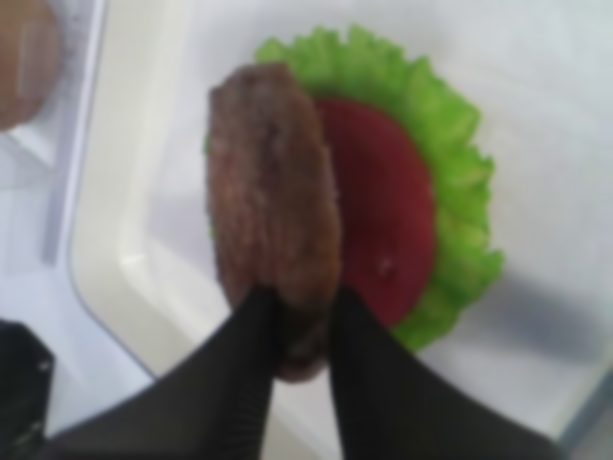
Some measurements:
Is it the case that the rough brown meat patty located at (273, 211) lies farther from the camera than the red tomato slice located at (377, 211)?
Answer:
No.
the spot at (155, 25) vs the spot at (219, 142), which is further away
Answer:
The spot at (155, 25).
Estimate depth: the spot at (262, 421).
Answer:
10.2 cm.
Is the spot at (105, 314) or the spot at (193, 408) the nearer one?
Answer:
The spot at (193, 408).
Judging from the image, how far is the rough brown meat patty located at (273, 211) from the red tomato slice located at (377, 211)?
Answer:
4.4 cm.
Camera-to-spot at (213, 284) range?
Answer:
22.6 cm.
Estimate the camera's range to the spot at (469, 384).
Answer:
16.5 cm.
